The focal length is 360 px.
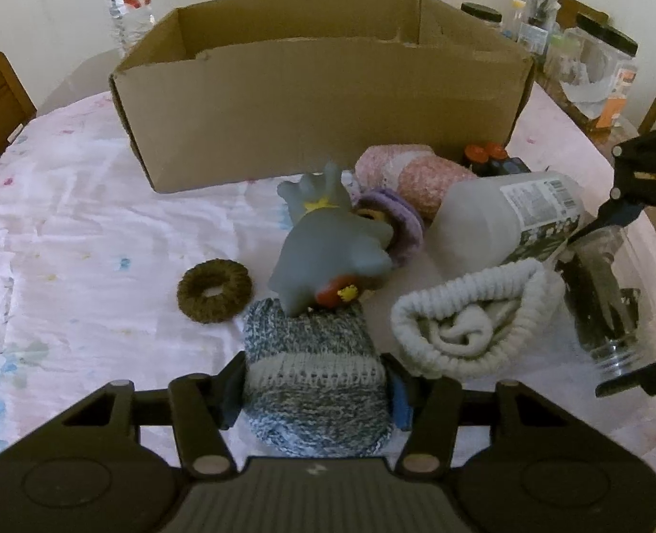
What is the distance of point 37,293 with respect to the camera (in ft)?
0.64

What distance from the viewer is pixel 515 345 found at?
0.401ft

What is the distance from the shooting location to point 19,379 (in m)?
0.15

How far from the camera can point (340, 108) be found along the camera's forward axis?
8.43 inches

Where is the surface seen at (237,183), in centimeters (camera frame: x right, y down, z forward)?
(-6.7, -6.2, 25.5)

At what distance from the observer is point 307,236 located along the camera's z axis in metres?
0.15

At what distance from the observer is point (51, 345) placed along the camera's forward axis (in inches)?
6.76

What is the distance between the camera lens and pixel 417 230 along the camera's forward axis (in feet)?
0.58

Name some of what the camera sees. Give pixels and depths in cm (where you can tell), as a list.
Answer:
- open cardboard box (320, 112): 21.5 cm
- pink sock roll (416, 174): 20.4 cm
- rolled grey knitted sock (313, 384): 12.0 cm
- white sock roll (468, 322): 13.2 cm
- grey rubber toy (330, 250): 14.5 cm
- water bottle (129, 2)

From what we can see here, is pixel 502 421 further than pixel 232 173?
No

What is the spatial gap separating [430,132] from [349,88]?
0.07 m

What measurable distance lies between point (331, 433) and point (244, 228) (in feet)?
0.51

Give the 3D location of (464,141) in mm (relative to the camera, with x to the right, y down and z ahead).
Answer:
(106, -97, 250)

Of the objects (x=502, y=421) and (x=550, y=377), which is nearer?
(x=502, y=421)

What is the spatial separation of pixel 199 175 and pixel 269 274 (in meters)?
0.10

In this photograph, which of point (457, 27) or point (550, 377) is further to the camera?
point (457, 27)

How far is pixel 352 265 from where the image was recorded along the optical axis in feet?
0.46

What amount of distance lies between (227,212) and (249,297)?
75 mm
